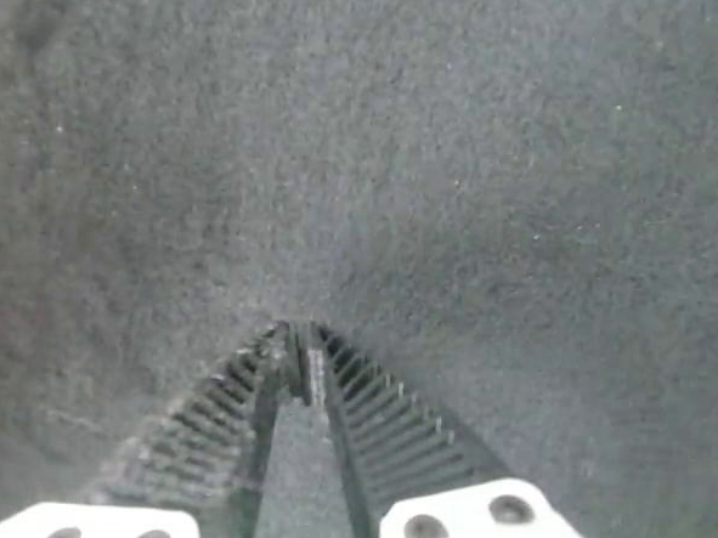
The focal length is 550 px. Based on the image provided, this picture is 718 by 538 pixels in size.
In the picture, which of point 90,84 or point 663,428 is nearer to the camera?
point 90,84

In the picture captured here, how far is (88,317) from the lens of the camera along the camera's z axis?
13.5cm

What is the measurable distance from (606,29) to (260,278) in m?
0.099

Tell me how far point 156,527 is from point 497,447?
10.1cm

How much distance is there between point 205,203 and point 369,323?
0.050 meters

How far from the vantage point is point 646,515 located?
0.154 meters

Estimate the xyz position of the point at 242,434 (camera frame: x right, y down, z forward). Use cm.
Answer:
(-1.9, 2.7, 9.1)

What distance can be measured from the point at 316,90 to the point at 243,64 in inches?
0.68

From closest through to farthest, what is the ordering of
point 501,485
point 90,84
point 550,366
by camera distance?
point 501,485 < point 90,84 < point 550,366

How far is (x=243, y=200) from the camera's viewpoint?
0.131 metres

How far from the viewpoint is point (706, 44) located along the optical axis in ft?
0.421

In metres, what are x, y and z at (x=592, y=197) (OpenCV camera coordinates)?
(0.056, -0.017, 0.135)

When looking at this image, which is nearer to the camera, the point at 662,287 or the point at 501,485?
the point at 501,485

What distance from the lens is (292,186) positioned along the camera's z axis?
13.1cm

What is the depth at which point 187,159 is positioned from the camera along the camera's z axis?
128 mm

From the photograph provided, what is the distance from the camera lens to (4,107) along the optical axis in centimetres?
12.4

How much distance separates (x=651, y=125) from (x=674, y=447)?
0.084m

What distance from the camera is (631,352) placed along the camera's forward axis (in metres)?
0.144

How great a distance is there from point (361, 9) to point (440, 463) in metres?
0.096

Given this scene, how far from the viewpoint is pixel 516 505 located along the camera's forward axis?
0.078m

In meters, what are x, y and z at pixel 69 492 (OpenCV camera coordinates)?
(-0.076, 0.059, 0.144)

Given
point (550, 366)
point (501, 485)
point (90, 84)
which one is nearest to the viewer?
point (501, 485)
